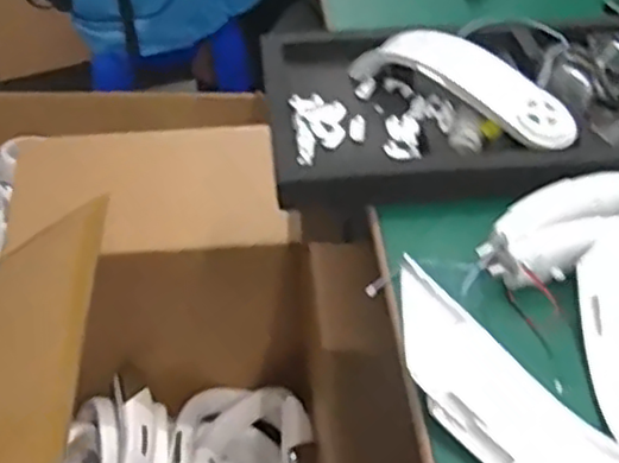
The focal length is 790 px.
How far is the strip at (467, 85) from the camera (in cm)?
61.8
